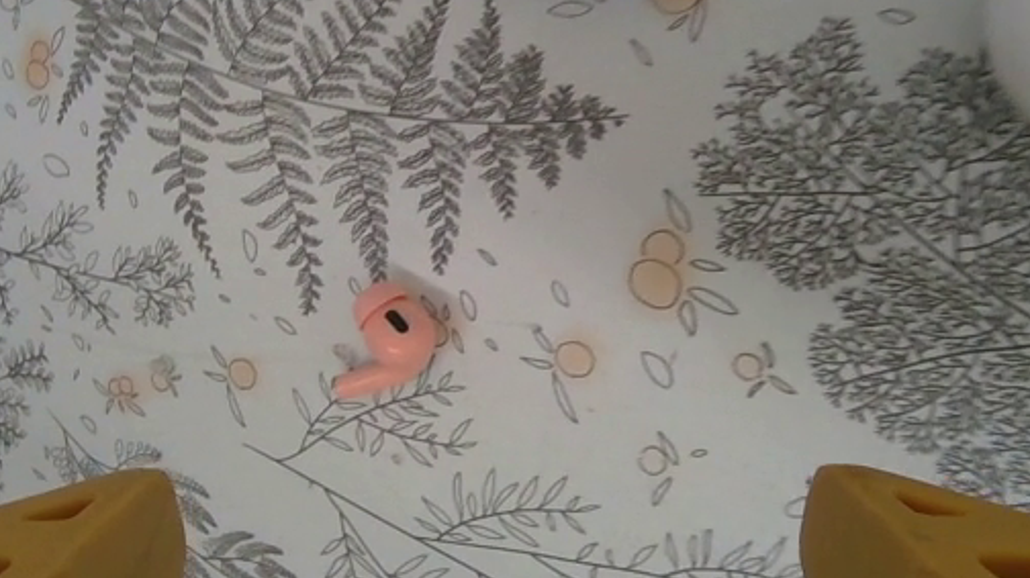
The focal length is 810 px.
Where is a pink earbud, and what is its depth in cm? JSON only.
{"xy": [397, 329], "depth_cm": 17.5}
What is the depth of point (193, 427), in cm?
21.5
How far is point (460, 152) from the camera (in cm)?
18.1
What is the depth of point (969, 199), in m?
0.145
